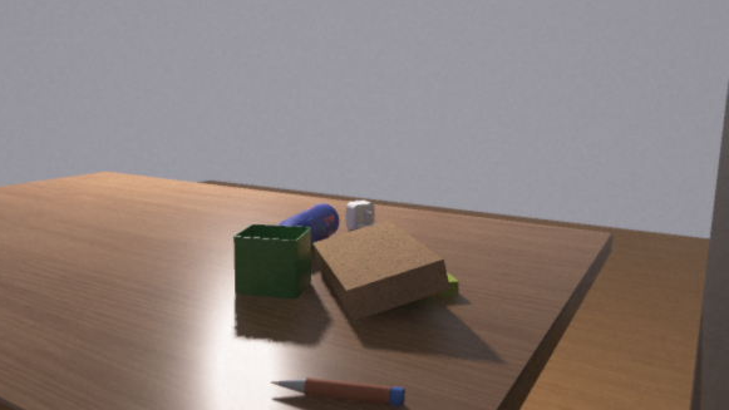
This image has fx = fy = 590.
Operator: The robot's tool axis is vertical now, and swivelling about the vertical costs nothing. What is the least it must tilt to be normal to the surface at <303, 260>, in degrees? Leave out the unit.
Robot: 90
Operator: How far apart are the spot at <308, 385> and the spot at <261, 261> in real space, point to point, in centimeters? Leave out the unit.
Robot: 20.7
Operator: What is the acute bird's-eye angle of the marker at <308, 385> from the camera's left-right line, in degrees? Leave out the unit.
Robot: 9
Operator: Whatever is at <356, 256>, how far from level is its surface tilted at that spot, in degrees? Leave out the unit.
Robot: 15
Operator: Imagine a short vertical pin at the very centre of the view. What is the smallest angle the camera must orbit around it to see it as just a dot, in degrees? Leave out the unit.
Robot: 79
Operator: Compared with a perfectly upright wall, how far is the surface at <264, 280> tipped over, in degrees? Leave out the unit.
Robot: 0
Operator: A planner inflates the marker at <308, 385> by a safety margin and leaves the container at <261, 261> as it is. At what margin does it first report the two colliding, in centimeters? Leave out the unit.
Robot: 17.9
